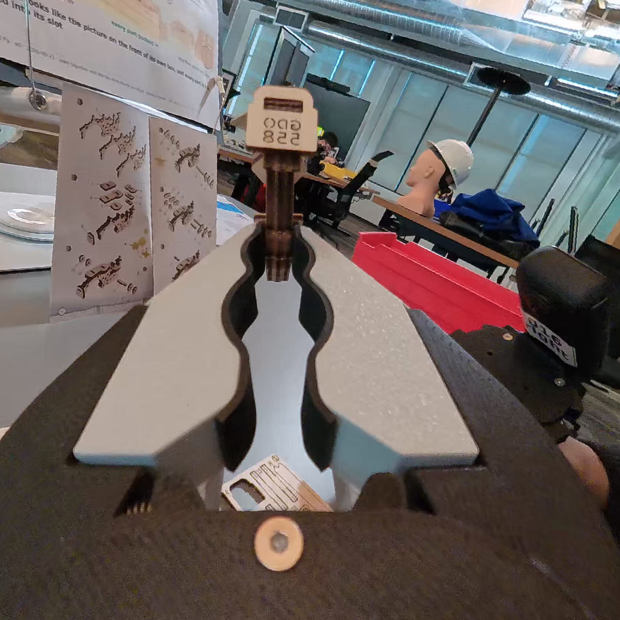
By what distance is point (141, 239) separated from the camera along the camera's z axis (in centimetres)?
33.1

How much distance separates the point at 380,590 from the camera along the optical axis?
5.1 cm

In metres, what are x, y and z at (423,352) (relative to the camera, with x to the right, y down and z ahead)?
(0.023, 0.008, 0.086)

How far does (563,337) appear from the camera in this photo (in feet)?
0.802

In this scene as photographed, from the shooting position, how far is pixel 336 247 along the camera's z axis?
4.241 metres

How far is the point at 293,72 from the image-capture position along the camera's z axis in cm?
138.1

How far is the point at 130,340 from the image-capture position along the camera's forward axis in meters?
0.084

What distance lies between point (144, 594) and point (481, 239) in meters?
1.906

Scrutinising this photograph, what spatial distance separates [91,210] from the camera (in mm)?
284

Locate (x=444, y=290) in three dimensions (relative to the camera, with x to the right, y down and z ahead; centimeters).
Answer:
(17.0, -3.0, 53.4)

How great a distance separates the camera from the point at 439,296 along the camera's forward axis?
0.540 metres

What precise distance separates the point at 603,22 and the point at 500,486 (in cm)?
545.2

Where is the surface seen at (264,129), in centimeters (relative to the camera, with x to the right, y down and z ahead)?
(-1.3, -5.3, 11.2)

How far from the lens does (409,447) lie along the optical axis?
2.73 inches
